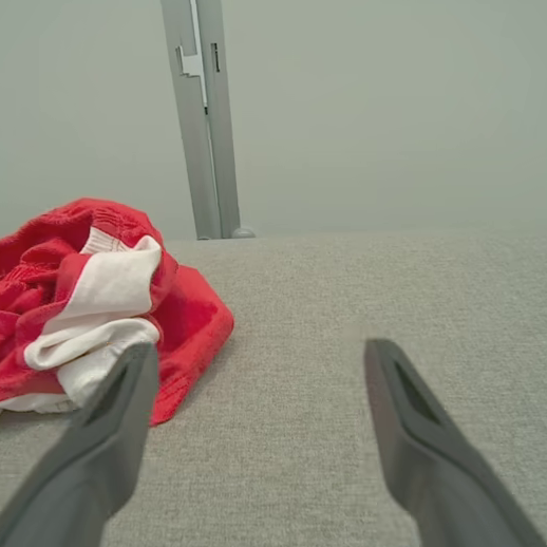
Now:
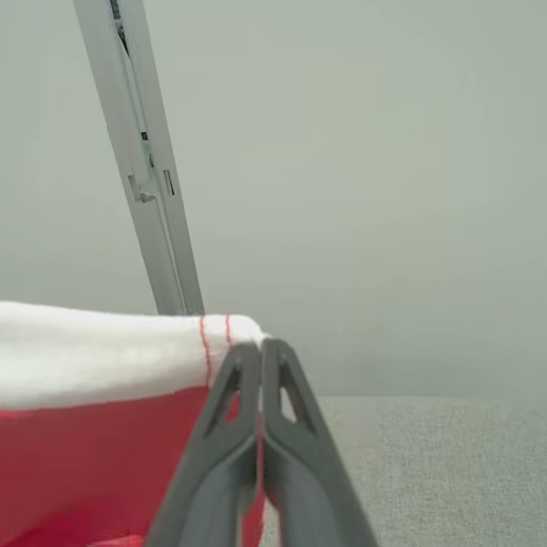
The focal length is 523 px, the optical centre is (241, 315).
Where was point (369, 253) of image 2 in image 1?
[446, 140]
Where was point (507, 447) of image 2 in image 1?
out of view
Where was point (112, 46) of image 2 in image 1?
out of view
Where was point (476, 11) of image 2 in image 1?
out of view
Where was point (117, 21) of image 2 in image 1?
out of view
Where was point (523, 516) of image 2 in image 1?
out of view
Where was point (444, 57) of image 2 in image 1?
out of view
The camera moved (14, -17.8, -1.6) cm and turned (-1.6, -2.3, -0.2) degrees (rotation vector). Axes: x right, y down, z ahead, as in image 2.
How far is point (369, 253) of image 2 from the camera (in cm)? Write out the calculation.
Same point in image 1: (446, 140)
Lens distortion: small
Without the rotation = (446, 140) rotated by (1.6, 2.3, 0.2) degrees = (473, 121)
Shift in y = 121 - 253 = -132 px
Pixels from centre = 121 - 315 = -194 px
Depth = (focal length * move down - pixels from centre * move ahead) / shift = (523 * (-17.8) - (-194) * (-1.6)) / (-132) = (-9309.4 - 310.4) / (-132) = -9619.8 / (-132) = 72.9 cm
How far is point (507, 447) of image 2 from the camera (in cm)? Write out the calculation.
Same point in image 1: out of view, so can't triangulate
Depth by eye ~ 42.2 cm
